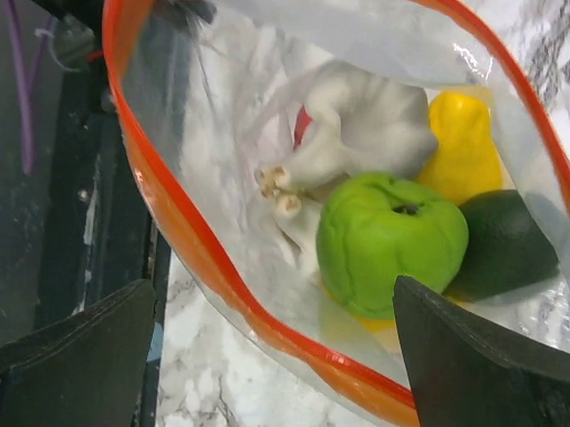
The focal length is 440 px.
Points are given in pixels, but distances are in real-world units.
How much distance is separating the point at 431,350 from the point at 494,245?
0.377 feet

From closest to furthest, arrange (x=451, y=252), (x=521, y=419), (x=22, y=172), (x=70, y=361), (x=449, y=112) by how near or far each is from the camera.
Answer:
1. (x=521, y=419)
2. (x=70, y=361)
3. (x=451, y=252)
4. (x=449, y=112)
5. (x=22, y=172)

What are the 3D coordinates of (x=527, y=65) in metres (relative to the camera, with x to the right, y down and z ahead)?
(0.179, -0.109, 0.319)

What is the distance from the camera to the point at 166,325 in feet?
1.275

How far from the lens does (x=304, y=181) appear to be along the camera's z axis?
9.20 inches

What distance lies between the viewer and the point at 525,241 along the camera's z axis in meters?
0.195

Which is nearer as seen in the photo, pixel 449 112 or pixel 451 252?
pixel 451 252

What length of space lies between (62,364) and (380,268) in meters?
0.129

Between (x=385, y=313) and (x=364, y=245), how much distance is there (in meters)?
0.041

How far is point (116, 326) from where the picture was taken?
0.114 metres

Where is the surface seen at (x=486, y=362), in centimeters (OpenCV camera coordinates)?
(3.6, 2.7, 7.6)

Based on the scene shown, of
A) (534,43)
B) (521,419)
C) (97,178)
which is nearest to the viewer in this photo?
(521,419)

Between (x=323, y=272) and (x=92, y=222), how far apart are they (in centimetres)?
30.5

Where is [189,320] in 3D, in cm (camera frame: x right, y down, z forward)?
(-8.4, 9.5, 38.2)

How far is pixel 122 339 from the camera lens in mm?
117

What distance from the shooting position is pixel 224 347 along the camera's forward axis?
1.203 feet

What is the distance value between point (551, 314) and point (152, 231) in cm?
33.8

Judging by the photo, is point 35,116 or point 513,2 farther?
point 35,116

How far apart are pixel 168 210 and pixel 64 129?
15.17 inches

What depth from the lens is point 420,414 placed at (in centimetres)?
11.7

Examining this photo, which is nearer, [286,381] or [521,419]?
[521,419]

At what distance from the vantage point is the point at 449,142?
8.92 inches

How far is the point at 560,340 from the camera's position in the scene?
285 millimetres
